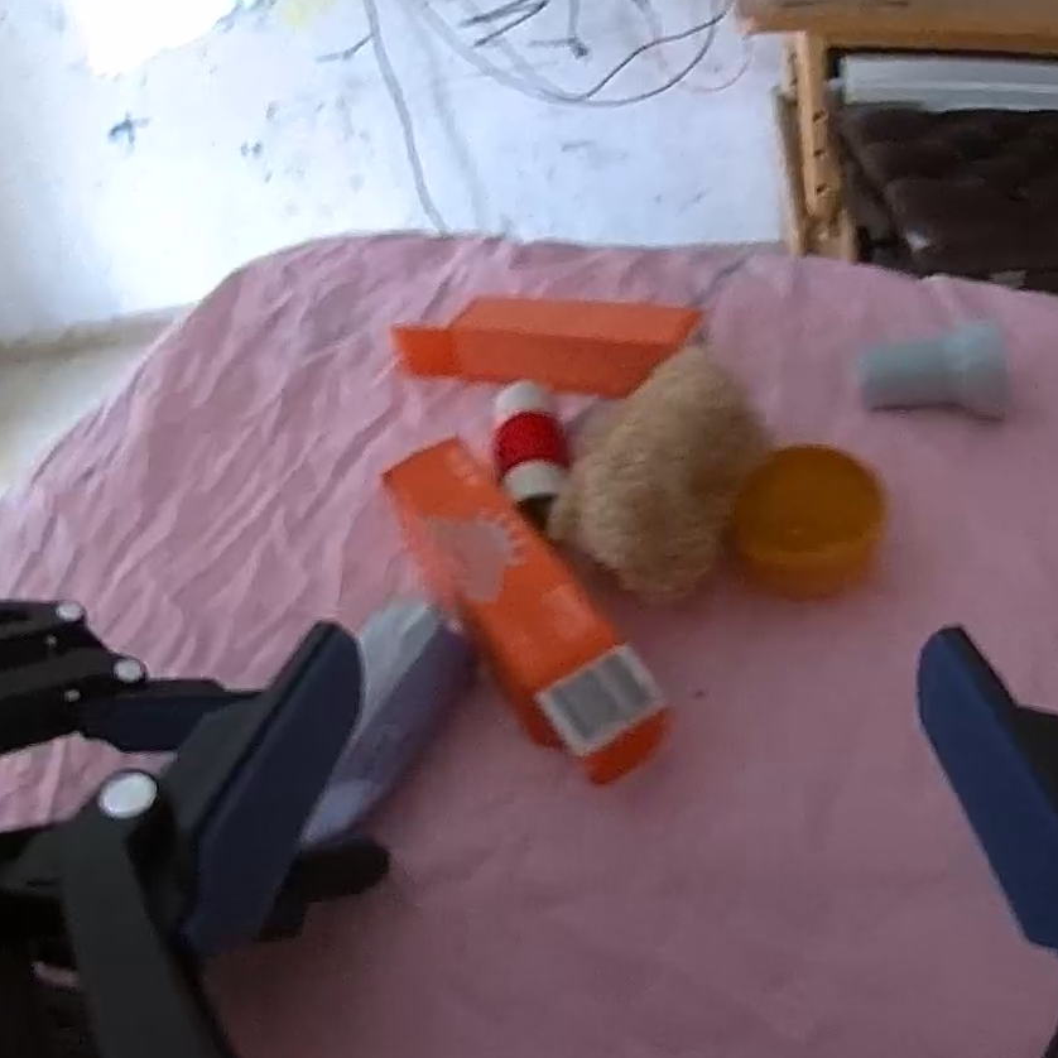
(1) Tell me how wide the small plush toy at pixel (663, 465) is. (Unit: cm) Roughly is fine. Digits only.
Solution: 4
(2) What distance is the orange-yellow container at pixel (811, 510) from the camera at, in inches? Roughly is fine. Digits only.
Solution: 8
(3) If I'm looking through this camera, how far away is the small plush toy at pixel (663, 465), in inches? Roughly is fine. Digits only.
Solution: 7
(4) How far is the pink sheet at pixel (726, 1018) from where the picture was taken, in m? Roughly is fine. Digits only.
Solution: 0.12
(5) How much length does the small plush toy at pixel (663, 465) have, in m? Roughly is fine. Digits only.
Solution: 0.06
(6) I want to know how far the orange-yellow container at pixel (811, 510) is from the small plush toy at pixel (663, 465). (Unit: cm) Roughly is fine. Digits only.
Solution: 4
